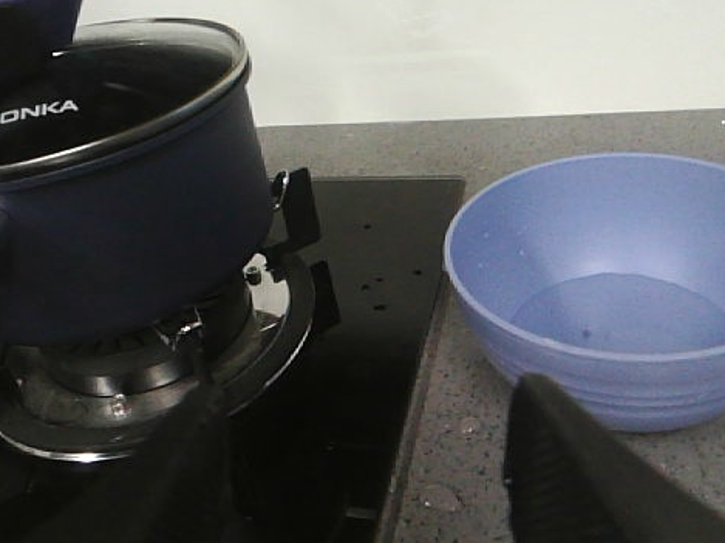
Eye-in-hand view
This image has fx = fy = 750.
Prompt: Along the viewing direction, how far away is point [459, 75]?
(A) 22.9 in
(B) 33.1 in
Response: (A)

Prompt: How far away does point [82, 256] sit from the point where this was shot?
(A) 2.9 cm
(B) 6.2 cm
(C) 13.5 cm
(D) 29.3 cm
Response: (D)

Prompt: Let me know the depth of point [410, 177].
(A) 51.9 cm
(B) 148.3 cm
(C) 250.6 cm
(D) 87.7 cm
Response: (A)

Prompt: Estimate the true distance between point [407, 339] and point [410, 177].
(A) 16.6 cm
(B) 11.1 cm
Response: (A)

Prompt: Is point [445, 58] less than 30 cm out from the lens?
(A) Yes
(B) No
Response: (B)

